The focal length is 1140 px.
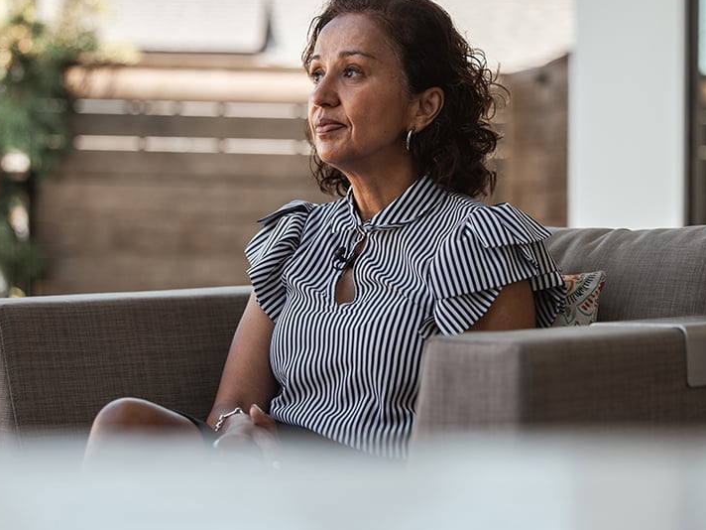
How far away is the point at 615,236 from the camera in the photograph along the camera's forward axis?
1.98m

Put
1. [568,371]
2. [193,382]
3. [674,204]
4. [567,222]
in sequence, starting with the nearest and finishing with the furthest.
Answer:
1. [568,371]
2. [193,382]
3. [674,204]
4. [567,222]

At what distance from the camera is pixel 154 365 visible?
6.55 ft

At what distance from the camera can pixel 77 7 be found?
19.3ft

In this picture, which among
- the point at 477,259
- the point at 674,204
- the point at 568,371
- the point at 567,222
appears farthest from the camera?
the point at 567,222

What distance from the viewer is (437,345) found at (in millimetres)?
1323

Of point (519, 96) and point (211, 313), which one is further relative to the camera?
point (519, 96)

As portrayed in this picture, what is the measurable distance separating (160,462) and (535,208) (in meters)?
5.90

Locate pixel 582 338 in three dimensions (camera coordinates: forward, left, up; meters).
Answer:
(1.34, -0.27, -0.09)

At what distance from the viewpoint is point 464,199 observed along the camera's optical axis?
180 centimetres

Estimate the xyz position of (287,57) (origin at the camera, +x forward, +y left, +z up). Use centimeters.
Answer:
(722, 42, 132)

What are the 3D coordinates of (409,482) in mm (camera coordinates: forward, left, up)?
(210, -10, -40)

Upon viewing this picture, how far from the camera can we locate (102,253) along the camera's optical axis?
5.97 m

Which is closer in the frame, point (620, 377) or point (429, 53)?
point (620, 377)

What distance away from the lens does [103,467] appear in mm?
219

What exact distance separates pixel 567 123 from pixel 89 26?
8.29 feet

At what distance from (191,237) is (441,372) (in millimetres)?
4802

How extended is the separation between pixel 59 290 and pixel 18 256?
32cm

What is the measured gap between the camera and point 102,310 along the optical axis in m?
1.96

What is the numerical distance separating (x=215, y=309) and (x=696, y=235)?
2.79 feet

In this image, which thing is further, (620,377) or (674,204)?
(674,204)

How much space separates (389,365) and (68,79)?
179 inches

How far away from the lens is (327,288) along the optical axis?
1.82 m
